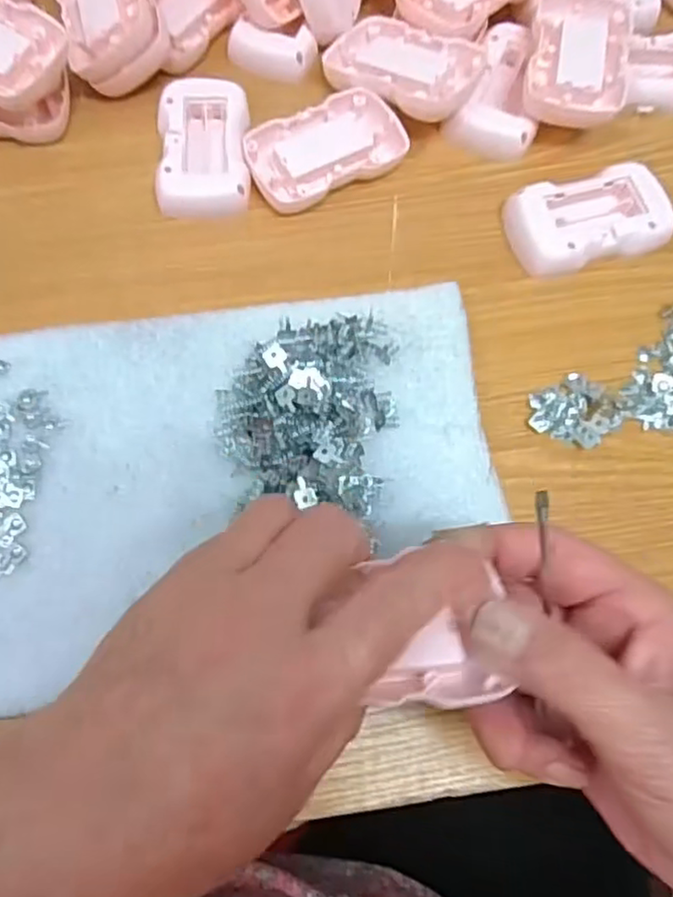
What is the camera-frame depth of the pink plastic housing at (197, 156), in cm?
36.5
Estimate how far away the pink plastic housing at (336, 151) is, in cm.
36.6
